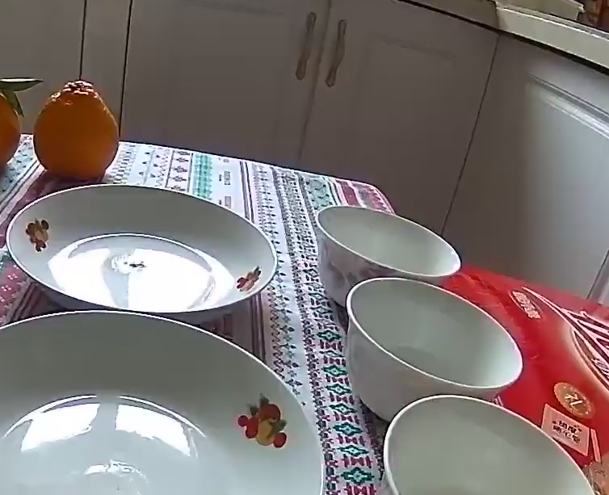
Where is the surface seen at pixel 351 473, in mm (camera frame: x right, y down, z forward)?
(26, 110, 286)

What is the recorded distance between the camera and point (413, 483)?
256mm

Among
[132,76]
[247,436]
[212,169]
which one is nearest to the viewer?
[247,436]

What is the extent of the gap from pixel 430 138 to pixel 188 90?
1.713 feet

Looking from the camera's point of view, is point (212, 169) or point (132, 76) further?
point (132, 76)

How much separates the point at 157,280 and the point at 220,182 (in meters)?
0.233

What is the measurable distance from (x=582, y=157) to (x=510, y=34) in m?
0.373

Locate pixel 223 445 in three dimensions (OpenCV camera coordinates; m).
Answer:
(-0.037, 0.093, 0.272)

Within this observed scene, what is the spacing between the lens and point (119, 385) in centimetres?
28.6

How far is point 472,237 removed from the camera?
4.221ft

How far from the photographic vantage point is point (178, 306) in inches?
14.71

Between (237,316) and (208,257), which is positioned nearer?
(237,316)

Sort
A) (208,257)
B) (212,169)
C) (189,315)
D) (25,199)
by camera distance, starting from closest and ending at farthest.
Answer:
1. (189,315)
2. (208,257)
3. (25,199)
4. (212,169)

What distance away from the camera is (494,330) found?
361 millimetres

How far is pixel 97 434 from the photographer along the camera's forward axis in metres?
0.258

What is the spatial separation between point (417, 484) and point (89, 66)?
42.37 inches

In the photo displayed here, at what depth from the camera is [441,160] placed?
1331 millimetres

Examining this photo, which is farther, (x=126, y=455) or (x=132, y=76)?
(x=132, y=76)

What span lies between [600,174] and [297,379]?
752 millimetres

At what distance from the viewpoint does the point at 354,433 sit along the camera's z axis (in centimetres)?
31.5

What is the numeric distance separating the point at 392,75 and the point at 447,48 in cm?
13.8

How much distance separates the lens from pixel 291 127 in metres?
1.245

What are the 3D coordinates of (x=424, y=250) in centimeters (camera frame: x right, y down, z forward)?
(9.4, 0.0, 46.6)
